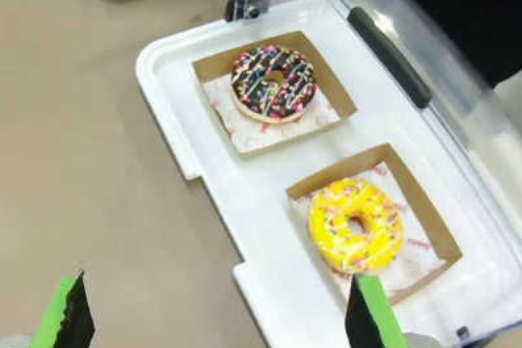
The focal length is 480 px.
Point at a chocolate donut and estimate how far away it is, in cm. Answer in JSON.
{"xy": [274, 79], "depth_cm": 50.6}
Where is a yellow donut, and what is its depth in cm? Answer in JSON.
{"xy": [343, 202], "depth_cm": 43.3}
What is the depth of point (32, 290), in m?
0.428
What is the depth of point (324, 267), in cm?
43.3
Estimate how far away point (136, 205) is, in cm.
47.4
